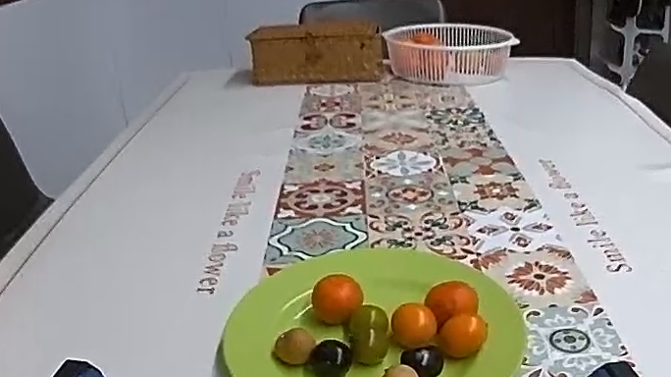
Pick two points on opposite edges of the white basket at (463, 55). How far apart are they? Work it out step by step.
True size ≈ 22.7 cm
Edges: (388, 53), (509, 53)
Size in pixels = 509 − 388 = 121 px
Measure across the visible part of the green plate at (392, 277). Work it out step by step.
True size ≈ 21.5 cm
Edges: (222, 344), (525, 344)
Size in pixels = 525 − 222 = 303 px
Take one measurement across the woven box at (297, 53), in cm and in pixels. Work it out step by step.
True size ≈ 24.7 cm
Edges: (252, 55), (381, 50)
Size in pixels = √((381 − 252)² + (55 − 50)²) = 129 px
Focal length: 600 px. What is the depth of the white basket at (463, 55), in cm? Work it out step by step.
Distance from the camera = focal length × true size / size in pixels = 600 × 22.7 / 121 = 112.6 cm
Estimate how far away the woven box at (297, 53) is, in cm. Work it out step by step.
Distance from the camera = focal length × true size / size in pixels = 600 × 24.7 / 129 = 114.9 cm
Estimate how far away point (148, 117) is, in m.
1.008
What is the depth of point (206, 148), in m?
0.848
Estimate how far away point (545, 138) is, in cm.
81.4
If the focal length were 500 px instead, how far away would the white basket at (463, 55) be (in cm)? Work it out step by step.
Distance from the camera = focal length × true size / size in pixels = 500 × 22.7 / 121 = 93.8 cm
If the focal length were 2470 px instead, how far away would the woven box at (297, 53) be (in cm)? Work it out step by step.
Distance from the camera = focal length × true size / size in pixels = 2470 × 24.7 / 129 = 472.9 cm
